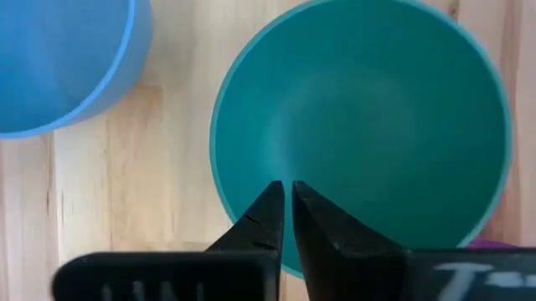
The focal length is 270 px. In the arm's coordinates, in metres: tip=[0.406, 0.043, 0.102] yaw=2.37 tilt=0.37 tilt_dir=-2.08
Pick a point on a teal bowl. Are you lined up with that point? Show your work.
Teal bowl: pixel (362, 108)
Spot straight below the gripper: (294, 177)
Offset right in the picture ≈ 0.048 m
Offset up in the picture ≈ 0.051 m
Picture right, in the arm's axes = (cos(yaw), sin(yaw)) = (cos(2.37), sin(2.37)) = (-0.717, 0.697)
Picture up, in the arm's axes = (-sin(yaw), cos(yaw)) = (-0.697, -0.717)
Move = offset right × picture right + offset up × picture up = 0.048 × (-0.717, 0.697) + 0.051 × (-0.697, -0.717) = (-0.070, -0.003) m
New position = tip + move = (0.406, 0.043) + (-0.070, -0.003) = (0.336, 0.040) m
Distance to move = √((-0.070)² + (-0.003)²) = 0.070 m
Lined up (within 0.02 m)? 0.070 ≥ 0.02, so no
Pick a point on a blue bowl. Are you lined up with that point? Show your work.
Blue bowl: pixel (75, 43)
Spot straight below the gripper: (294, 177)
Offset right in the picture ≈ -0.165 m
Offset up in the picture ≈ 0.102 m
Picture right, in the arm's axes = (cos(yaw), sin(yaw)) = (cos(2.37), sin(2.37)) = (-0.717, 0.697)
Picture up, in the arm's axes = (-sin(yaw), cos(yaw)) = (-0.697, -0.717)
Move = offset right × picture right + offset up × picture up = -0.165 × (-0.717, 0.697) + 0.102 × (-0.697, -0.717) = (0.047, -0.188) m
New position = tip + move = (0.406, 0.043) + (0.047, -0.188) = (0.453, -0.145) m
Distance to move = √(0.047² + (-0.188)²) = 0.194 m
Lined up (within 0.02 m)? 0.194 ≥ 0.02, so no
